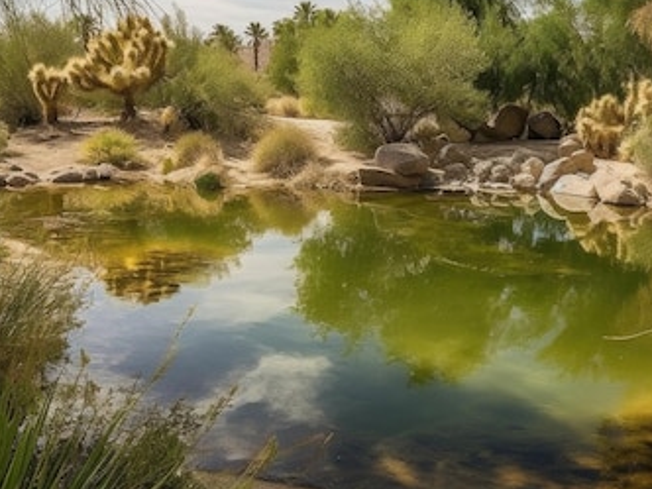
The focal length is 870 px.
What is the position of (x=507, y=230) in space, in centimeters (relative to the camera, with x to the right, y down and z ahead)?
(352, -27, 1661)

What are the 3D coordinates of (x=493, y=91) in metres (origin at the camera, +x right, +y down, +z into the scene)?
(5.82, -5.30, 29.68)

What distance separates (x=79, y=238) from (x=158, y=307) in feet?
15.0

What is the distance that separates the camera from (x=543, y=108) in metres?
30.5

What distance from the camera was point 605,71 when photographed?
28684mm

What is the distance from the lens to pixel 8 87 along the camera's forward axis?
90.8 ft

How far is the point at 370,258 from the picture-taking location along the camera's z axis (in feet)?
46.5

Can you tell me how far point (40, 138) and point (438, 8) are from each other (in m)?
13.1

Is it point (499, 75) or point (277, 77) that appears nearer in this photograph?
point (499, 75)

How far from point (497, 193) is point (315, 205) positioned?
502 cm

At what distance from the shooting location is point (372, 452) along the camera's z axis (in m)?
6.58

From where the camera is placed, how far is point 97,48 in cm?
2759

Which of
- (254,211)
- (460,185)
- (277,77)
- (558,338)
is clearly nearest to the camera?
(558,338)

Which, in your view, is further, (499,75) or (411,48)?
(499,75)

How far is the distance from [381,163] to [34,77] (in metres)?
11.2

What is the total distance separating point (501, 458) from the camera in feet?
21.2

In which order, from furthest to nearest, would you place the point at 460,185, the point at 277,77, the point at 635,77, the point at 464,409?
the point at 277,77 → the point at 635,77 → the point at 460,185 → the point at 464,409

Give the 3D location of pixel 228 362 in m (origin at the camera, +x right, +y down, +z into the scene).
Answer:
(-0.96, 1.17, 8.67)

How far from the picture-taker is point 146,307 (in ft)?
34.9

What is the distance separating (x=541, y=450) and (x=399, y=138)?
1948cm

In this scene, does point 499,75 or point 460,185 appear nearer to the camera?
point 460,185

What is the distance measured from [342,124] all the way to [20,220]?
1348 centimetres

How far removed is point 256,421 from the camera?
715cm
